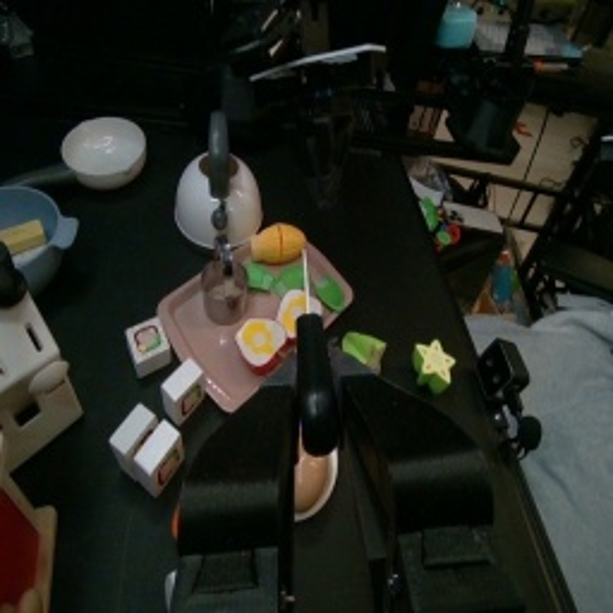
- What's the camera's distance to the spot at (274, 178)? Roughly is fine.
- I'd estimate 60 centimetres.
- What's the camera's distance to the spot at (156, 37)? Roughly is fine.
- I'd estimate 72 centimetres.
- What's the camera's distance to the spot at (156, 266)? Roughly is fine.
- I'd estimate 47 centimetres.
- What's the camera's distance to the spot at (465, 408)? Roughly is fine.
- I'd estimate 43 centimetres.
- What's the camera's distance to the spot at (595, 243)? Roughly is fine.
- I'd estimate 116 centimetres.
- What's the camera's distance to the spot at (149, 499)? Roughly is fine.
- I'd estimate 33 centimetres.
